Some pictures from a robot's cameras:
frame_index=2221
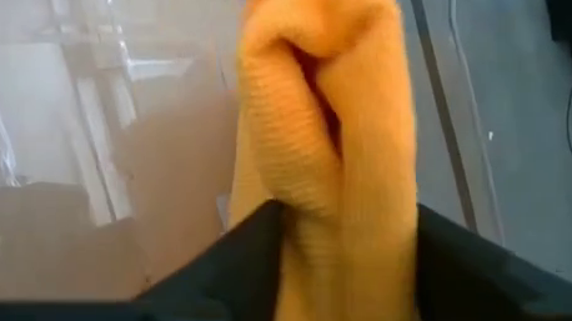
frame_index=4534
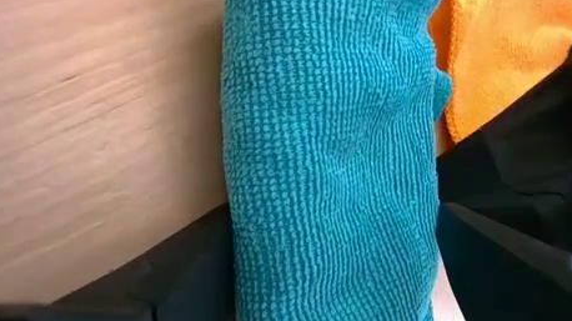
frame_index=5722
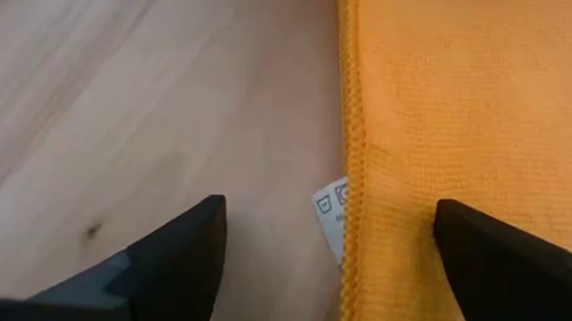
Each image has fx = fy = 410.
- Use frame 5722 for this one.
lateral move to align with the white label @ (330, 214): 0.1 centimeters left
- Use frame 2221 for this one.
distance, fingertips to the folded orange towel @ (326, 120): 3.4 centimeters
